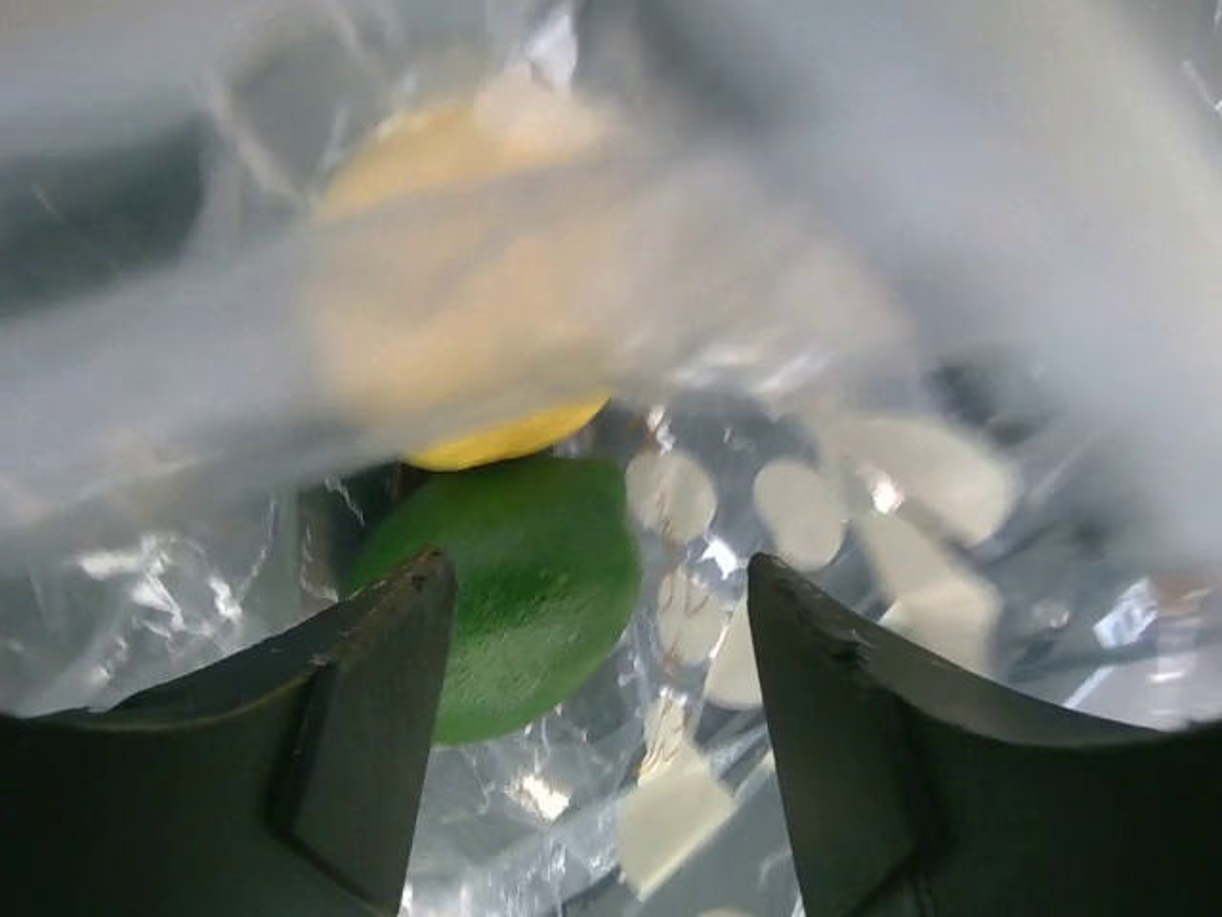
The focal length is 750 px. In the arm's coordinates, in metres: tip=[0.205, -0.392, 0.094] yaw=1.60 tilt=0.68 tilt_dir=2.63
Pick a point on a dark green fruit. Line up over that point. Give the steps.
Dark green fruit: at (506, 581)
Spot straight below the gripper: (533, 487)
Offset right in the picture ≈ -0.012 m
Offset up in the picture ≈ -0.018 m
Picture right, in the arm's axes = (cos(yaw), sin(yaw)) = (cos(1.60), sin(1.60)) = (-0.029, 1.000)
Picture up, in the arm's axes = (-sin(yaw), cos(yaw)) = (-1.000, -0.029)
Move = offset right × picture right + offset up × picture up = -0.012 × (-0.029, 1.000) + (-0.018) × (-1.000, -0.029) = (0.018, -0.011) m
Goal = tip + move = (0.205, -0.392) + (0.018, -0.011) = (0.223, -0.403) m
Length of the move = √(0.018² + (-0.011)²) = 0.021 m
Lined up to begin with (within 0.02 m)? 0.021 ≥ 0.02, so no
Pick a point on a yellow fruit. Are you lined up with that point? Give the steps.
Yellow fruit: at (478, 285)
Spot straight below the gripper: (533, 487)
Offset right in the picture ≈ -0.006 m
Offset up in the picture ≈ 0.049 m
Picture right, in the arm's axes = (cos(yaw), sin(yaw)) = (cos(1.60), sin(1.60)) = (-0.029, 1.000)
Picture up, in the arm's axes = (-sin(yaw), cos(yaw)) = (-1.000, -0.029)
Move = offset right × picture right + offset up × picture up = -0.006 × (-0.029, 1.000) + 0.049 × (-1.000, -0.029) = (-0.049, -0.007) m
Goal = tip + move = (0.205, -0.392) + (-0.049, -0.007) = (0.156, -0.399) m
Length of the move = √((-0.049)² + (-0.007)²) = 0.049 m
Lined up (within 0.02 m)? 0.049 ≥ 0.02, so no
